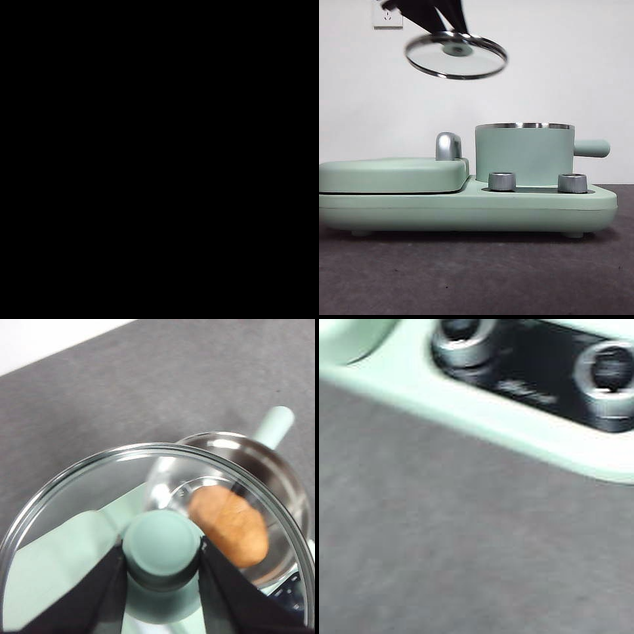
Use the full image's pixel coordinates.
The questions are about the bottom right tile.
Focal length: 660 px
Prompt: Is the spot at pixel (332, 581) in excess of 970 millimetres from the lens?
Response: no

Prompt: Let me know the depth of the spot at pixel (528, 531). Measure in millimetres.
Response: 372 millimetres

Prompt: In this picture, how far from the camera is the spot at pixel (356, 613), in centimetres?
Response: 38.2 centimetres

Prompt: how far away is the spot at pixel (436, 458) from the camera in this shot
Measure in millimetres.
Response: 401 millimetres

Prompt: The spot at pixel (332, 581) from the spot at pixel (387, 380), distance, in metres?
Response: 0.120 metres

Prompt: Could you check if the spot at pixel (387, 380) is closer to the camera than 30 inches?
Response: yes

